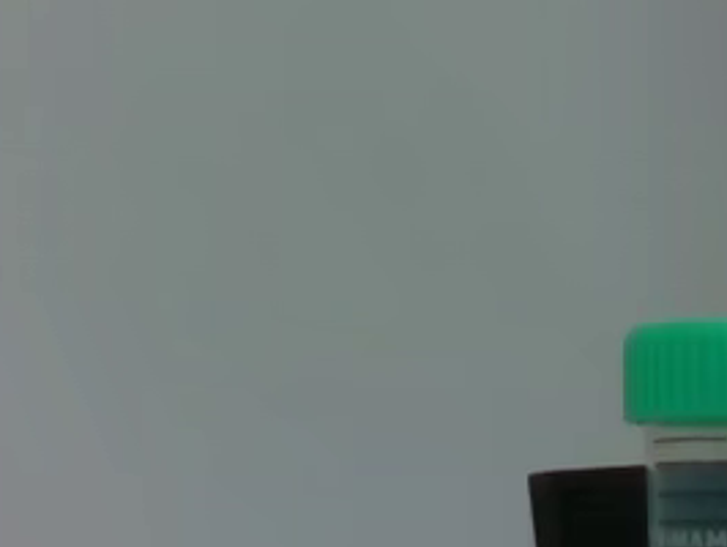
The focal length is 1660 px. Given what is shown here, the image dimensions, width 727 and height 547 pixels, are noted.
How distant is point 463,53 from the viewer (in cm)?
49.7

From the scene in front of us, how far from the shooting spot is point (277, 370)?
419 mm

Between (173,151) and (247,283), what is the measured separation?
0.128 feet

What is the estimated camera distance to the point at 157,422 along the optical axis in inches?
15.19

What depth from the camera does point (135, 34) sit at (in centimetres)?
39.3

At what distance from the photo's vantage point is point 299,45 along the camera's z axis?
0.439 meters

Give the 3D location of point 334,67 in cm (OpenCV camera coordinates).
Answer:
(-0.8, -5.6, 45.0)

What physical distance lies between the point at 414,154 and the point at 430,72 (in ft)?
0.089

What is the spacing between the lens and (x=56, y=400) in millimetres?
364

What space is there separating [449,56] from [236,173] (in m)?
0.103

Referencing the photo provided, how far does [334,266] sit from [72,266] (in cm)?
9.1

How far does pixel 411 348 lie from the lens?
46.3cm

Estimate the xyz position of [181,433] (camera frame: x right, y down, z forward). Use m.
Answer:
(-0.043, 0.038, 0.392)

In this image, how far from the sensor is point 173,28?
15.86 inches

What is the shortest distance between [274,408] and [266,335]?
1.9 centimetres

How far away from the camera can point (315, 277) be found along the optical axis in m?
0.435

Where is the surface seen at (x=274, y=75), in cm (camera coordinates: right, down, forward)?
(-2.3, -5.2, 43.1)
